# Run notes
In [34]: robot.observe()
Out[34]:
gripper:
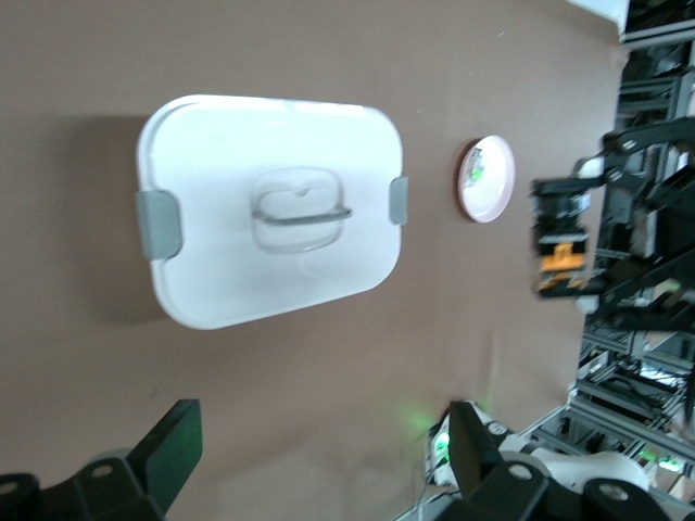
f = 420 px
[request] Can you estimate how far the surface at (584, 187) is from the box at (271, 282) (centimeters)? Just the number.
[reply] 32
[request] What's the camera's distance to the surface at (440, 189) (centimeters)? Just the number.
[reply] 85
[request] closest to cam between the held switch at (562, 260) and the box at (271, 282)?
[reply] held switch
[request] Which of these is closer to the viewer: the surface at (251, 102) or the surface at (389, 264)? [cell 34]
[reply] surface at (251, 102)
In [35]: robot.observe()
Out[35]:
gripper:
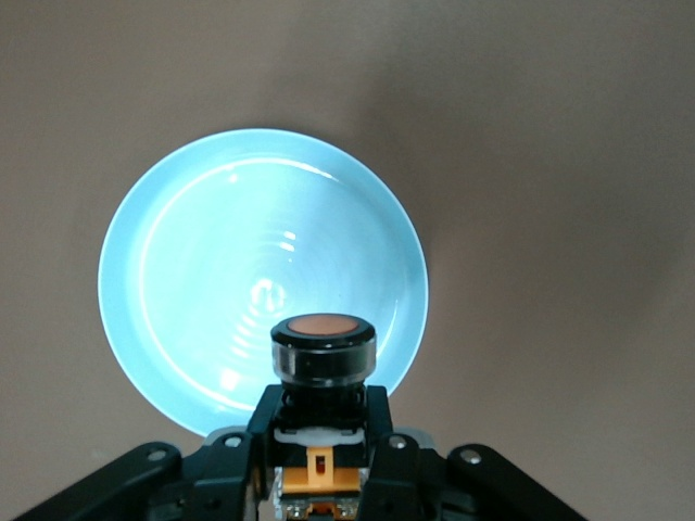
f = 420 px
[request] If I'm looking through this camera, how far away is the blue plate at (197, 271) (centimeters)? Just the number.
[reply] 25
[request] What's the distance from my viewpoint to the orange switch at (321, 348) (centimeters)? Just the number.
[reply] 13
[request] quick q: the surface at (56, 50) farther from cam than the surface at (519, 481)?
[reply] yep
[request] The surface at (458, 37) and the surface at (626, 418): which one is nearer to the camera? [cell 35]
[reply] surface at (458, 37)
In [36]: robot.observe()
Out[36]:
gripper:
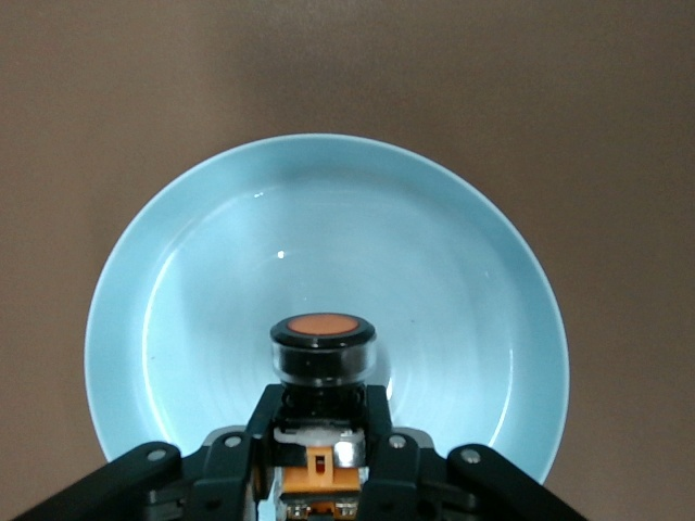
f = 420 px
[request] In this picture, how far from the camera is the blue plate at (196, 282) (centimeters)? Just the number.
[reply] 17
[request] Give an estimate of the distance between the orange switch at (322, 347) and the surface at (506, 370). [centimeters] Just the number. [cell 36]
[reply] 8
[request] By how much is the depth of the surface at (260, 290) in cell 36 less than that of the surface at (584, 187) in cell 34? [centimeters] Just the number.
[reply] 17
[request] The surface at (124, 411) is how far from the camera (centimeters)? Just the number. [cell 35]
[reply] 27
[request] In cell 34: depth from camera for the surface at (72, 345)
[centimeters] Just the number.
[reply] 50
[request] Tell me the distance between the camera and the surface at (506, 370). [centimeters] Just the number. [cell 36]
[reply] 17
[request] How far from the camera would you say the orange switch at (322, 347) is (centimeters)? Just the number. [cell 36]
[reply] 13
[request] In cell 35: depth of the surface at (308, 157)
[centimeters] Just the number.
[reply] 23
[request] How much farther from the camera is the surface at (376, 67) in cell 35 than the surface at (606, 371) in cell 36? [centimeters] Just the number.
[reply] 7
